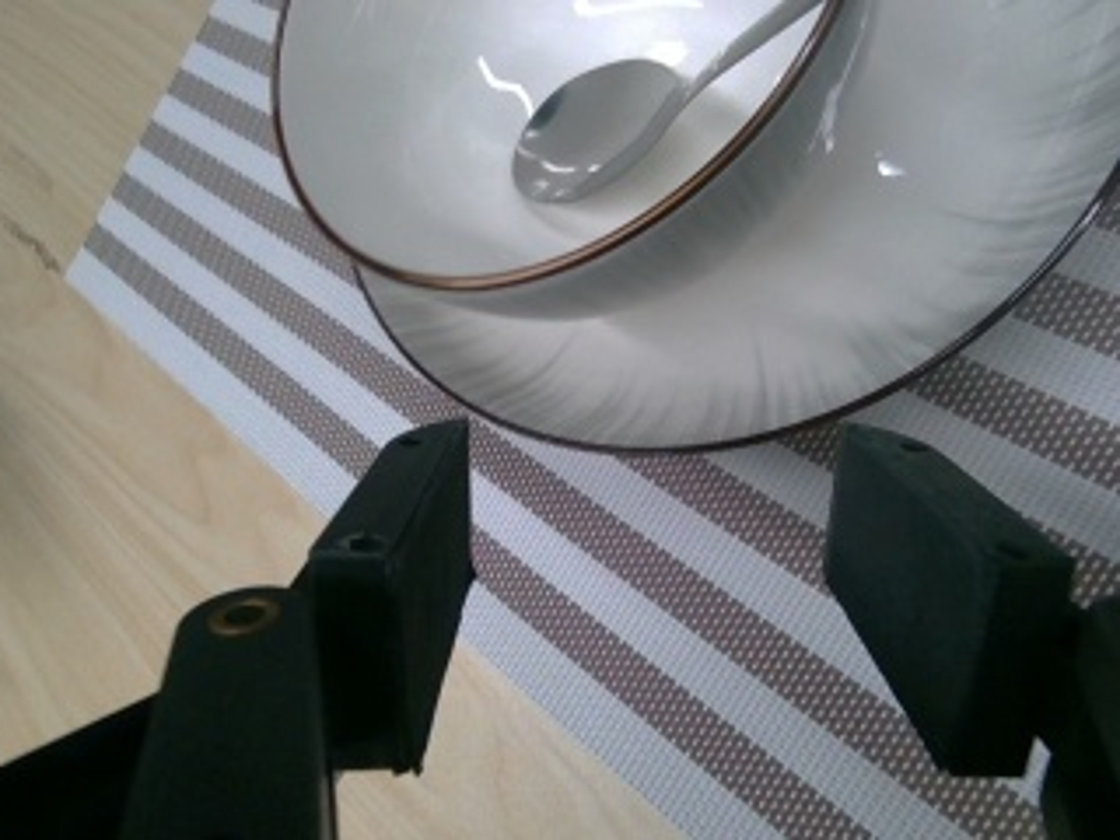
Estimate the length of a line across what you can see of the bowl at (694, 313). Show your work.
Real size ≈ 13.3 cm
Edges: (323, 225), (1086, 225)
Apparent size = 1086 - 323 = 763 px
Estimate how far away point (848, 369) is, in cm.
14.5
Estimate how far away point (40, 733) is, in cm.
25.6
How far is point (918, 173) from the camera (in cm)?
16.0
